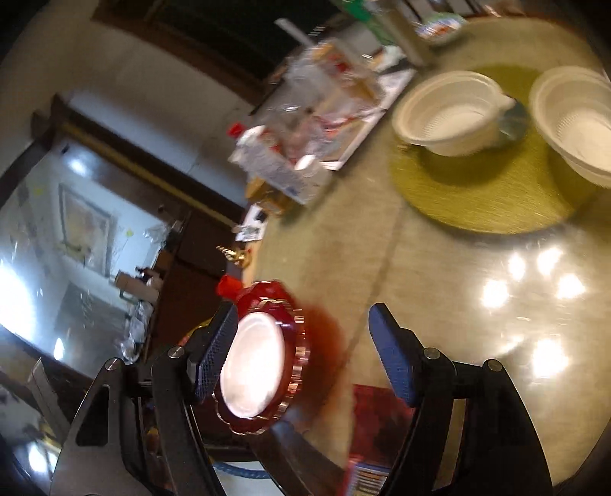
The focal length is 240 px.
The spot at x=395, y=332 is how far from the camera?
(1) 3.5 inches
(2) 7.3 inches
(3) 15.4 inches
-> 1
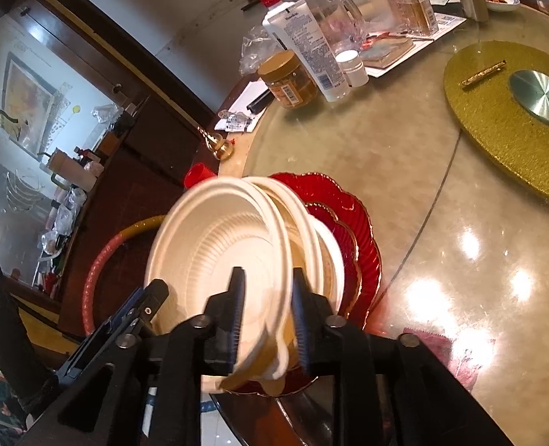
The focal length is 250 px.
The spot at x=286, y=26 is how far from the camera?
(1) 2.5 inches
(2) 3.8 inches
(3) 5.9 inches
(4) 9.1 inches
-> 4
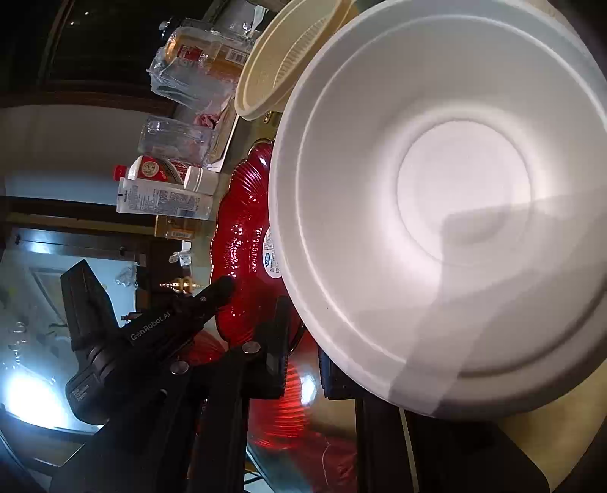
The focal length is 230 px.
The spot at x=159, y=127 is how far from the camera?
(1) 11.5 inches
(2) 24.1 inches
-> 1
